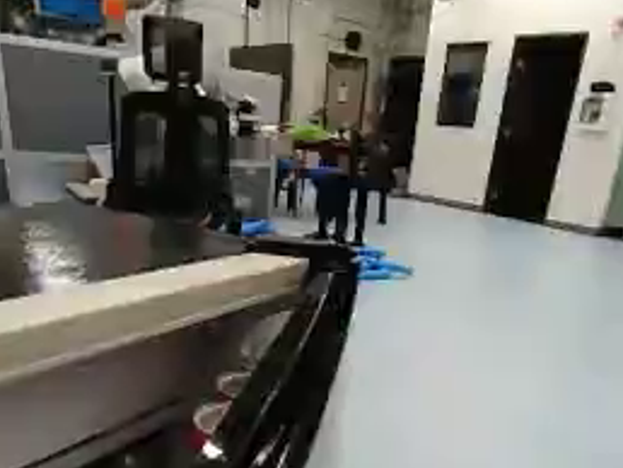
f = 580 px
depth of the spot at pixel (551,266)
A rough figure will do.

Approximately 4.7 m

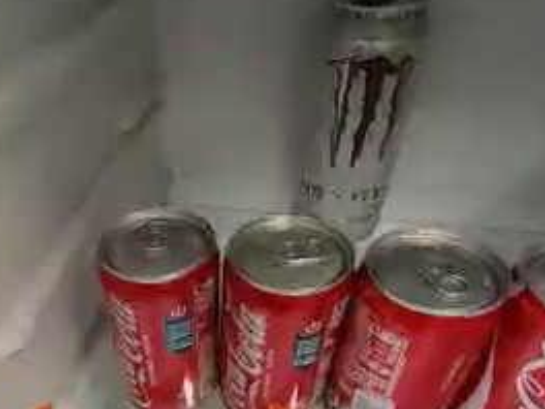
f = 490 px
depth of the spot at pixel (539,317)
A rough figure will do.

Approximately 0.2 m

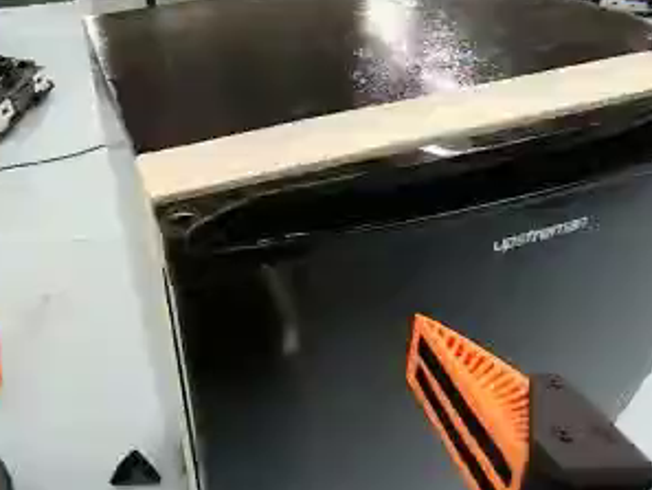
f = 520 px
depth of the spot at pixel (637,108)
A rough figure will do.

Approximately 0.4 m

